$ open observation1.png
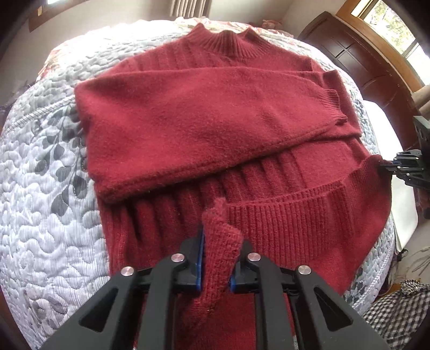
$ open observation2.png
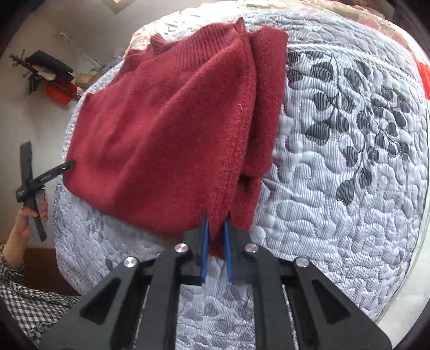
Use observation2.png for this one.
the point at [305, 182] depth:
0.132 m
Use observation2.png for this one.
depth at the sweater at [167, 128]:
0.151 m
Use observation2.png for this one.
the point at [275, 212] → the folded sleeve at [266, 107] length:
0.093 m
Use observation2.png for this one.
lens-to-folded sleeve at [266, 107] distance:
0.128 m
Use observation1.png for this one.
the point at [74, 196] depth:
0.118 m
